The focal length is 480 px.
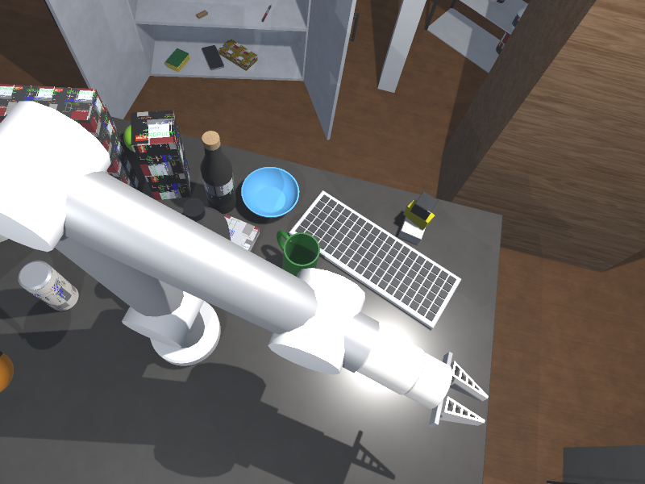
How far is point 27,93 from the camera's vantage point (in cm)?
75.2

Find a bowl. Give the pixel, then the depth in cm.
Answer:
(270, 192), 105.8 cm

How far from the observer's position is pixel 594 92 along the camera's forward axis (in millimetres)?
1231

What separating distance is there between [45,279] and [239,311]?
0.45 m

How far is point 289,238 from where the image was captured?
90.1cm

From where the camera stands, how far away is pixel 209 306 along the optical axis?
0.91 metres

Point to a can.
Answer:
(47, 285)

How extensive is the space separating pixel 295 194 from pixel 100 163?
0.60 m

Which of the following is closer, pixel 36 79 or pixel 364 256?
pixel 364 256

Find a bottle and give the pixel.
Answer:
(217,175)

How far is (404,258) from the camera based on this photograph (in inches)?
39.81

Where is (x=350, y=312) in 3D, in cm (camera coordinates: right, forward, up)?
(3.5, 59.2, -8.8)

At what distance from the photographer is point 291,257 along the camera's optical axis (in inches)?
39.35

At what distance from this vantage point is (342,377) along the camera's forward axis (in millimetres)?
914

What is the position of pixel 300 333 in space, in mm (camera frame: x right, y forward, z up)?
(-26, 563, -108)

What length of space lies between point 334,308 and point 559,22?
41.51 inches

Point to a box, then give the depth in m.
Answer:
(160,153), 0.880 m

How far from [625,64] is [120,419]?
1347 mm

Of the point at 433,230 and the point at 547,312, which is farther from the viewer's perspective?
the point at 547,312

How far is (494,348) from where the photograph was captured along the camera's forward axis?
187.0cm

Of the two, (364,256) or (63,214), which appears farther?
(364,256)
